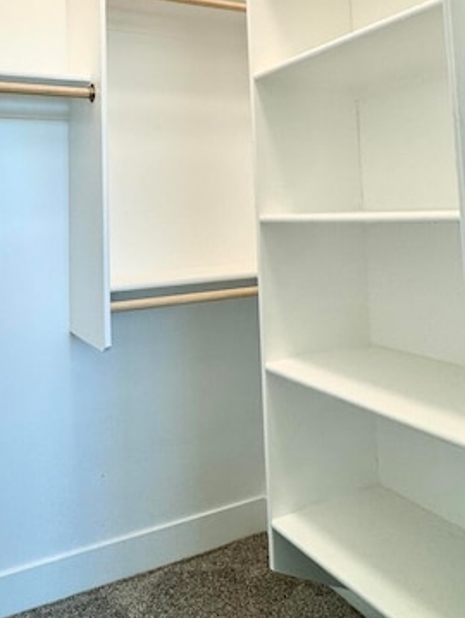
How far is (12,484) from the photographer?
80.7 inches

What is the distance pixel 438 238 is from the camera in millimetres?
1683

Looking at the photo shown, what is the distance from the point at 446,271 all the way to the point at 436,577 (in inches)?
27.8

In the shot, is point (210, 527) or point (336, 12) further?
point (210, 527)

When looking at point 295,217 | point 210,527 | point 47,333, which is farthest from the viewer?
point 210,527

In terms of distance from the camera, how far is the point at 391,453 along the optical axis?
197 cm

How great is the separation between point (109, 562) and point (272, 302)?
41.9 inches

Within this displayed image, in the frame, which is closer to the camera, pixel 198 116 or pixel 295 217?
pixel 295 217

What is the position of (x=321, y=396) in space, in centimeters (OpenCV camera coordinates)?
(25, 22, 189)

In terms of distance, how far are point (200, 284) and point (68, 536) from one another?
0.89 meters

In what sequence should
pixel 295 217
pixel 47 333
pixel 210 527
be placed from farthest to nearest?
pixel 210 527, pixel 47 333, pixel 295 217

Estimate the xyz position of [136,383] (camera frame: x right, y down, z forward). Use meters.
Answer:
(-0.34, 0.22, 2.19)

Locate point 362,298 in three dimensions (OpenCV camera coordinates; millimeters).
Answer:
(404, -58, 1960)

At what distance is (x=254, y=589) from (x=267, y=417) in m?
0.68

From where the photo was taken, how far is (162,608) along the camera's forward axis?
2.09 m

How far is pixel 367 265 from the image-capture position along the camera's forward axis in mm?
1942

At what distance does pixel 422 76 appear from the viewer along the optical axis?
159 centimetres

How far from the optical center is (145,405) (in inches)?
87.4

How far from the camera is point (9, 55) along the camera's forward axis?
181cm

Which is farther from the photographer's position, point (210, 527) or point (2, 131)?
point (210, 527)

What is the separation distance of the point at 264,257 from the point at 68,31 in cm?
104

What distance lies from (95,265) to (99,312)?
0.13 metres

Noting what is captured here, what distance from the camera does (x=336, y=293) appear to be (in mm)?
1903
